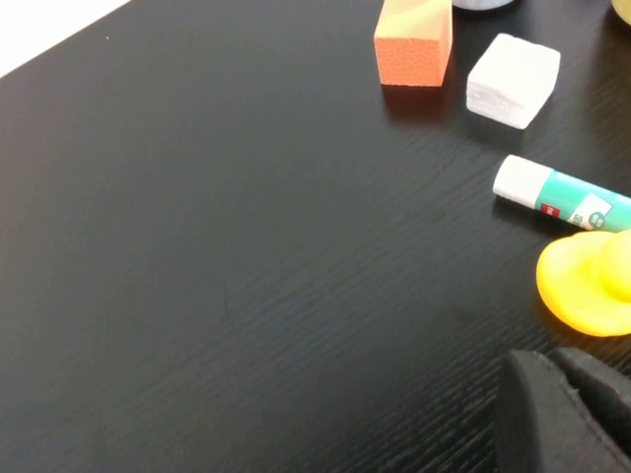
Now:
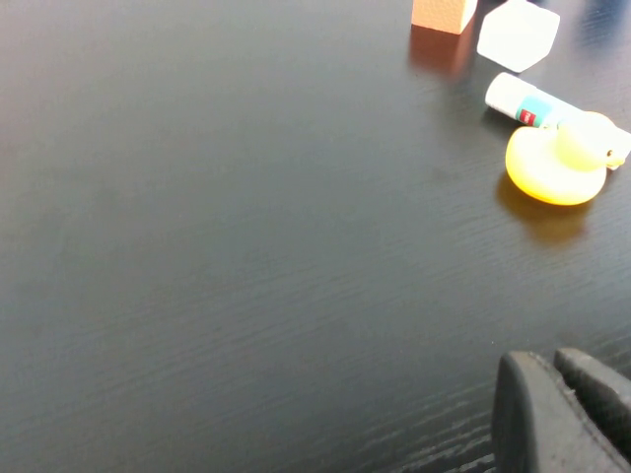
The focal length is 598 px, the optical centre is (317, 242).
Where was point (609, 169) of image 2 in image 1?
out of view
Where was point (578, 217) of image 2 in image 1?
out of view
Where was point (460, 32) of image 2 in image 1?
[441, 83]
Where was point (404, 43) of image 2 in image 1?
[380, 116]
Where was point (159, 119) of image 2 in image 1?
[134, 309]
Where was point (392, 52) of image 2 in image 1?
[369, 134]
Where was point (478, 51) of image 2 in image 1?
[468, 107]
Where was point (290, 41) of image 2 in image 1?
[251, 149]
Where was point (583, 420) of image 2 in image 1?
on the gripper
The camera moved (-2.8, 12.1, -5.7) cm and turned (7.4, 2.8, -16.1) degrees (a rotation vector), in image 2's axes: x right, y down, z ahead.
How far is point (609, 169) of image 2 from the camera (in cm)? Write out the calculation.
Same point in image 1: out of view, so can't triangulate
Estimated depth ≈ 32.7 cm
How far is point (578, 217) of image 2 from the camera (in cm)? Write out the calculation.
Same point in image 1: out of view, so can't triangulate
Estimated depth ≈ 30.4 cm
